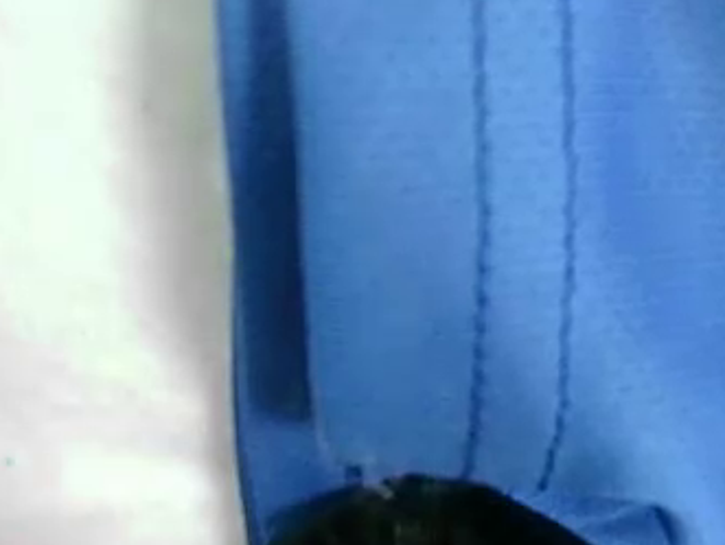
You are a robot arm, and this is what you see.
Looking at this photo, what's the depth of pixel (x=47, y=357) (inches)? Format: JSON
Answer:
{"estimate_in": 5.1}
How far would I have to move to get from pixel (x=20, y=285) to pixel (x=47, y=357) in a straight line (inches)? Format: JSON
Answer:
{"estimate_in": 0.4}
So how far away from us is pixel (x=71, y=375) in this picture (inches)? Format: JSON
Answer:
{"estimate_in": 5.1}
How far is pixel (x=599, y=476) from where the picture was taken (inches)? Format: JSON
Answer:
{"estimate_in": 4.7}
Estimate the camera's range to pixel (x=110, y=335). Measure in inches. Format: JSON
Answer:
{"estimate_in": 5.0}
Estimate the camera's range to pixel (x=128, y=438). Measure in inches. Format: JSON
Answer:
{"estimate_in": 5.2}
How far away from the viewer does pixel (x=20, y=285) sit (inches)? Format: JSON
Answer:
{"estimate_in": 4.9}
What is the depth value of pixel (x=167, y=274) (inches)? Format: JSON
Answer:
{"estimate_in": 4.8}
